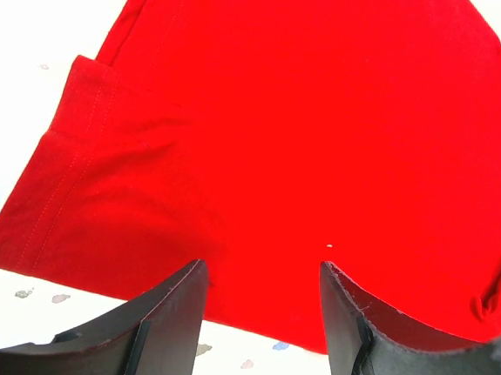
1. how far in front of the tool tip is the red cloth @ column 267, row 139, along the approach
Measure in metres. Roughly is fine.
0.11
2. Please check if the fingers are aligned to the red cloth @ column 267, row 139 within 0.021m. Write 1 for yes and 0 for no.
1
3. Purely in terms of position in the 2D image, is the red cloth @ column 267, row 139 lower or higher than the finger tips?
higher
